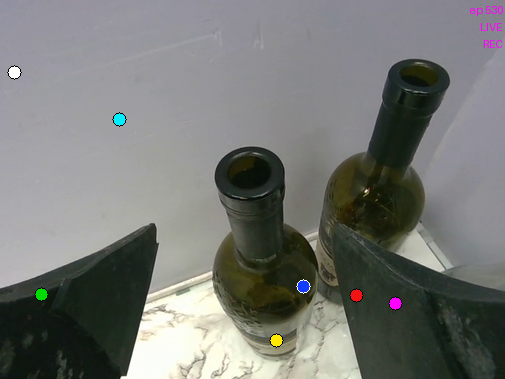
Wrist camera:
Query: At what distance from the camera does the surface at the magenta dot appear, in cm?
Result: 8.0
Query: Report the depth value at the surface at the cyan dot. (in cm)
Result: 20.8
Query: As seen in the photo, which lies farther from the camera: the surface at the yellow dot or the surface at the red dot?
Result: surface at the yellow dot
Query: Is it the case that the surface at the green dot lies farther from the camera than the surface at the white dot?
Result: No.
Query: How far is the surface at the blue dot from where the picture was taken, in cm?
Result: 20.0
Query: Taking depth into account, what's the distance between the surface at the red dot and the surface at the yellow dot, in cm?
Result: 14.8
